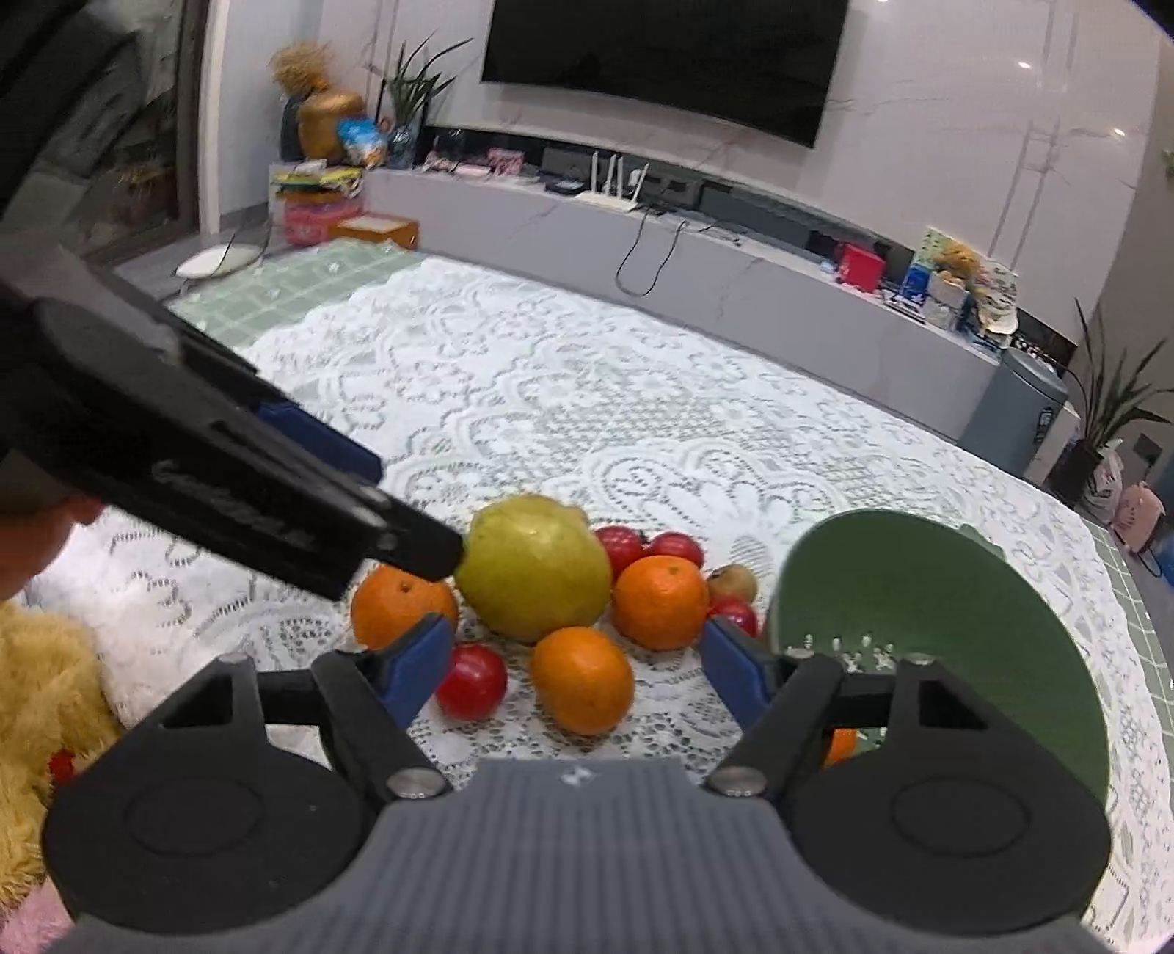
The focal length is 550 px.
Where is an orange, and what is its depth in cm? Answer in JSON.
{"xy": [580, 674], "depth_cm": 19.8}
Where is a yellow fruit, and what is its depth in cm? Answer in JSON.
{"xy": [536, 571], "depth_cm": 21.9}
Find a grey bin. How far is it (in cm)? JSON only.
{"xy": [1025, 395], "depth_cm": 114.6}
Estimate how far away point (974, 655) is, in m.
0.24
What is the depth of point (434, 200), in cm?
179.1
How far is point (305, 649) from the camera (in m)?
0.22
